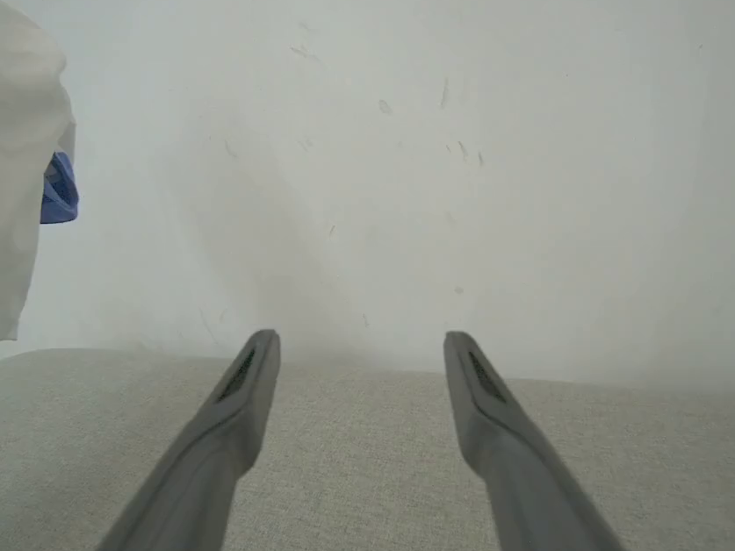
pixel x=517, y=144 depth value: 45 centimeters.
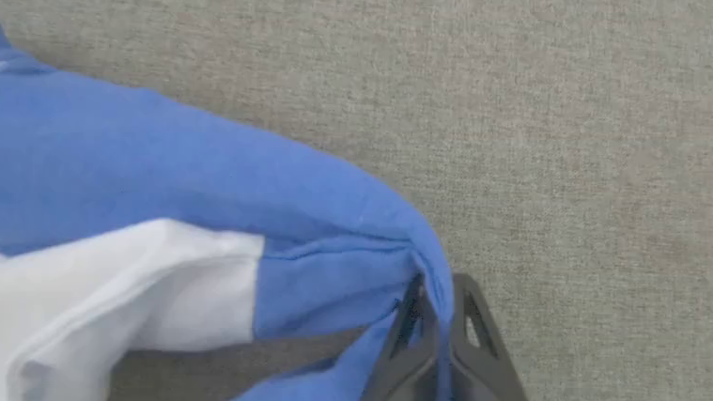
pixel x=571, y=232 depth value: 15 centimeters.
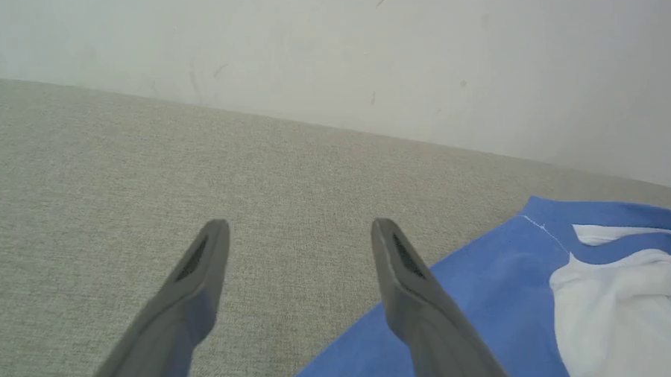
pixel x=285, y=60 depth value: 53 centimeters.
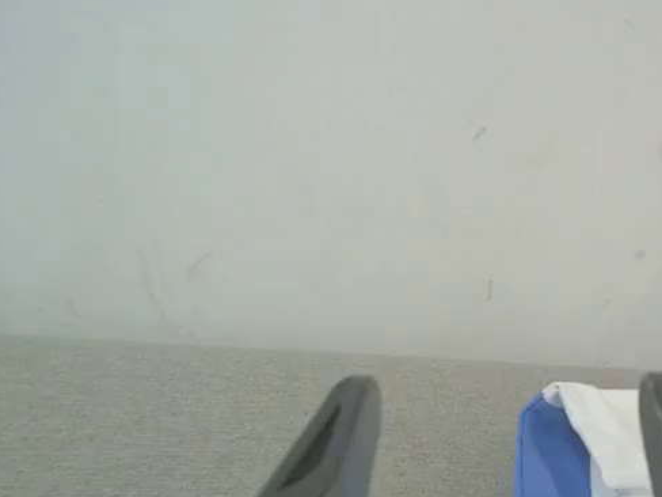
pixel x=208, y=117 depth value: 53 centimeters.
